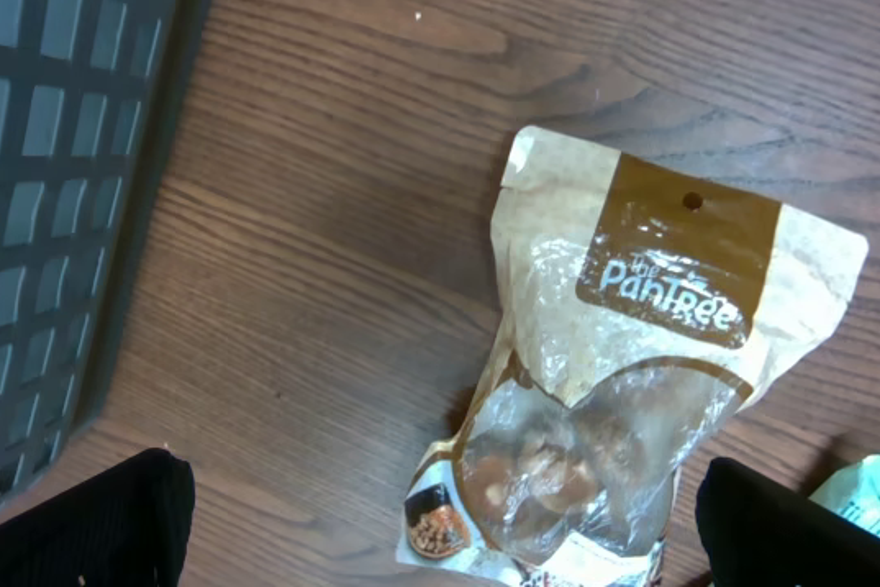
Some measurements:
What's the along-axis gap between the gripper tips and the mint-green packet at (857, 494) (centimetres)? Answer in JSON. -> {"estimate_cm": 9.4}
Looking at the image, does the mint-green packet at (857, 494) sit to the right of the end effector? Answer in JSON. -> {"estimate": true}
